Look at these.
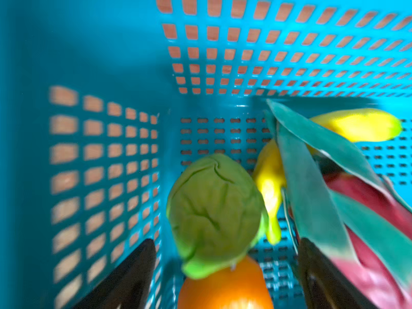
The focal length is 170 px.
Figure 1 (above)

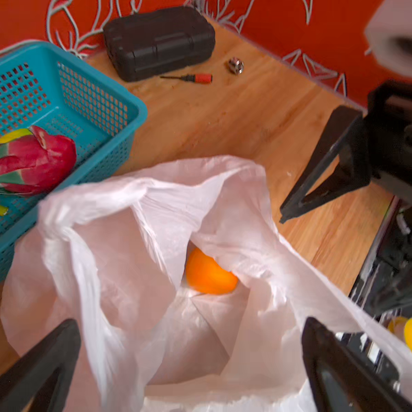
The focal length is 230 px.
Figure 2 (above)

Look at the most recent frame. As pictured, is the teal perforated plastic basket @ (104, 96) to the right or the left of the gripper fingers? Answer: Left
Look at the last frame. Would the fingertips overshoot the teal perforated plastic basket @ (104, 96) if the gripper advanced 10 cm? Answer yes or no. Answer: No
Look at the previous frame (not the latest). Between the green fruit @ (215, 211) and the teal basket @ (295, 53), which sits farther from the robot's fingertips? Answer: The teal basket
